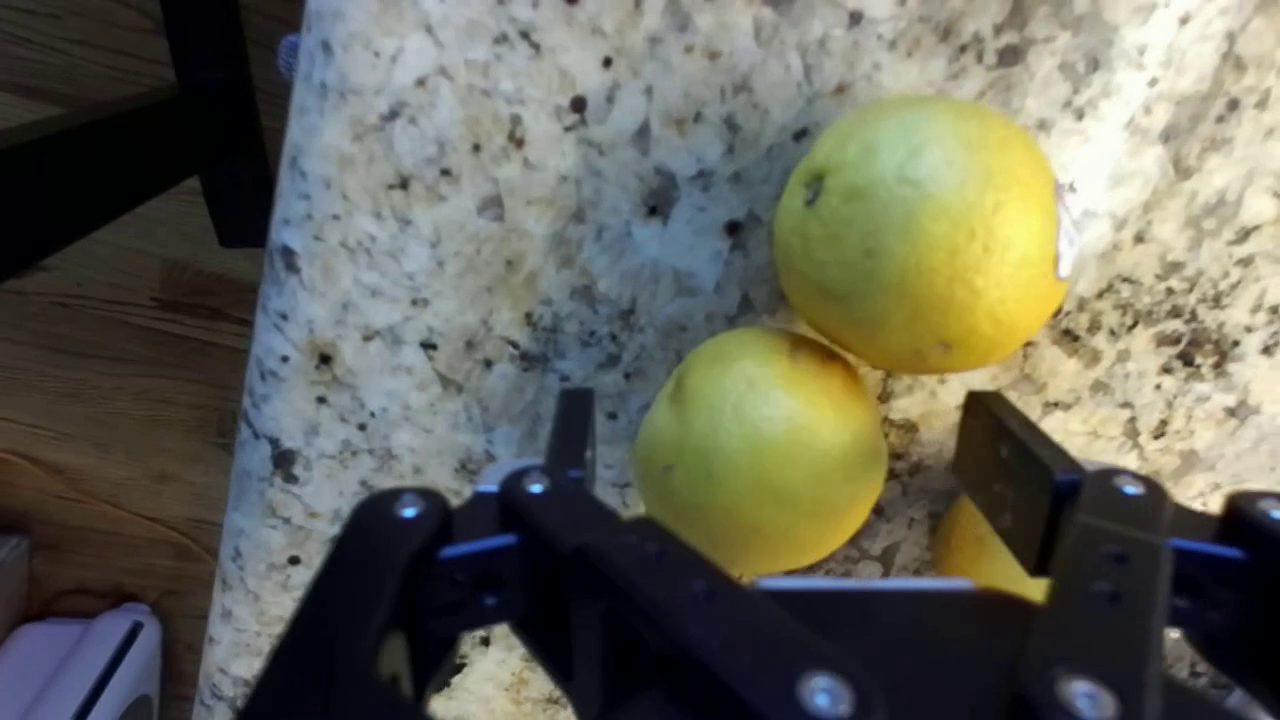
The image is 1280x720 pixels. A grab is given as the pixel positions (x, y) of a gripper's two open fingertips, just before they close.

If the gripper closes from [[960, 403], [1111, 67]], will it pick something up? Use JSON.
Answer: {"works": false, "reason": "slips"}

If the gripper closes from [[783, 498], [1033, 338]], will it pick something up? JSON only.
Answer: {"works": false, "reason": "misses"}

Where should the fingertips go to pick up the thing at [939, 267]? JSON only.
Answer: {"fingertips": [[795, 369], [1023, 64]]}

